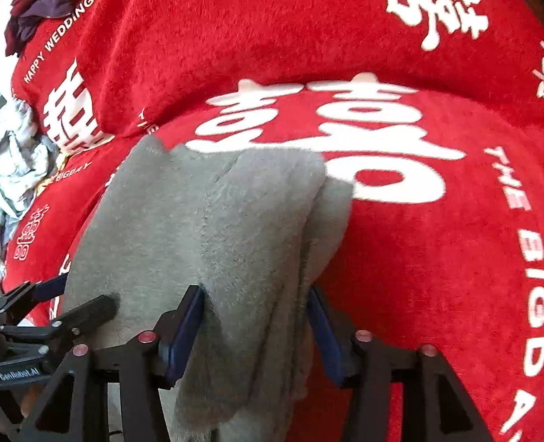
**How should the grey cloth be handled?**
Grip a fold gently and lift it slowly so it doesn't snag or drag the fabric beneath.

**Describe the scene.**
A crumpled grey cloth sits between black gripper fingers over bright red fabric printed with white characters and lettering. At the left edge there is a pale blue-grey crumpled cloth, with a dark, purplish cloth in the top-left corner.

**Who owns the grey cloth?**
Can't tell from the photo.

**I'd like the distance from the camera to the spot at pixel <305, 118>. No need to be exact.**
290 mm.

